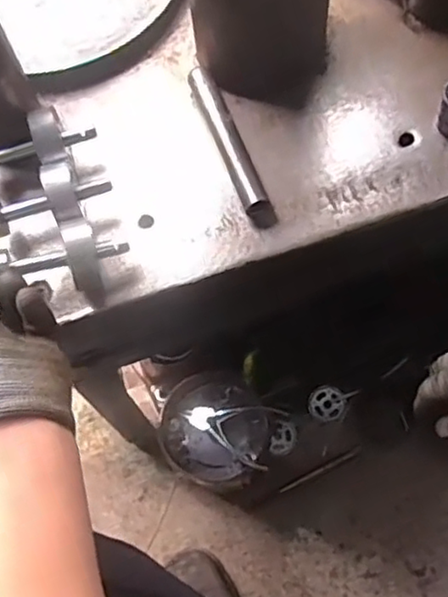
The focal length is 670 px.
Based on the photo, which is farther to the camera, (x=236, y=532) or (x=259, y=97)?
(x=236, y=532)

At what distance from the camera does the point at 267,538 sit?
848 millimetres

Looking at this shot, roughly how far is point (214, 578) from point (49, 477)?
497mm

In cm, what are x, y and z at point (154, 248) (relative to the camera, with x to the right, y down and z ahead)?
(-5.4, -3.8, 53.6)

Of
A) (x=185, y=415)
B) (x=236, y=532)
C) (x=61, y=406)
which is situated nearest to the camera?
(x=61, y=406)

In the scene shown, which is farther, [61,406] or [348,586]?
[348,586]

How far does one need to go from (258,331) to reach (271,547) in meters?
0.288

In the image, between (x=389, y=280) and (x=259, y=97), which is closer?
(x=259, y=97)

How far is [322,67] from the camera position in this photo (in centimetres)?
58.5

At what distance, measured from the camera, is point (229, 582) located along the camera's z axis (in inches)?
32.69

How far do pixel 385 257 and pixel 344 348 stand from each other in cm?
13.7

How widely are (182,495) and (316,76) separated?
0.558m

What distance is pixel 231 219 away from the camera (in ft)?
1.774

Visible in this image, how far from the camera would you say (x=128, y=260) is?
53.1 cm

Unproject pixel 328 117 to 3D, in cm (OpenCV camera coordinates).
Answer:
(8.9, -15.1, 57.4)

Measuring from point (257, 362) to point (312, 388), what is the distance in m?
0.084

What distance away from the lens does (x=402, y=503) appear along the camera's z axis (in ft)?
2.799

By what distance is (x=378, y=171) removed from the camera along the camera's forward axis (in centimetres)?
55.2

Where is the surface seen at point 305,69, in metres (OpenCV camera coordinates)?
(0.070, -0.190, 0.577)

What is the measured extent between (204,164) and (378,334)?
0.445m

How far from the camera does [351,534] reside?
2.765ft

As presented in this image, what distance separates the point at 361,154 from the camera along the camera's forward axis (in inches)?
21.97

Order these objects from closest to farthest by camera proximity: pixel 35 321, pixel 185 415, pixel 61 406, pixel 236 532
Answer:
pixel 61 406
pixel 35 321
pixel 185 415
pixel 236 532
